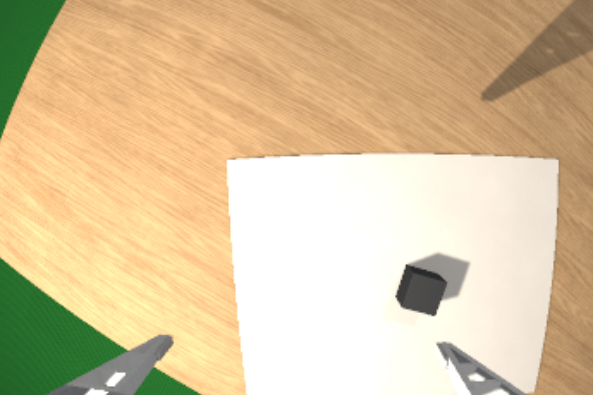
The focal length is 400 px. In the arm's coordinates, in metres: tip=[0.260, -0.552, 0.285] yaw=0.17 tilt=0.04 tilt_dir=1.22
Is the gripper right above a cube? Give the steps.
Cube: pixel (420, 291)
Where the gripper would land: (312, 247)
Gap right in the picture ~ 0.092 m
Gap up in the picture ~ -0.030 m
Picture right, in the arm's axes = (cos(yaw), sin(yaw)) = (cos(0.17), sin(0.17)) = (0.986, 0.169)
Picture up, in the arm's axes = (-sin(yaw), cos(yaw)) = (-0.169, 0.986)
Move = gap right * picture right + gap up * picture up = 0.092 * (0.986, 0.169) + (-0.030) * (-0.169, 0.986) = (0.096, -0.014) m
New position = tip + move = (0.260, -0.552) + (0.096, -0.014) = (0.356, -0.566) m
Length of the move = sqrt(0.096**2 + (-0.014)**2) = 0.097 m
Lined up (within 0.02 m)? 0.097 >= 0.02, so no
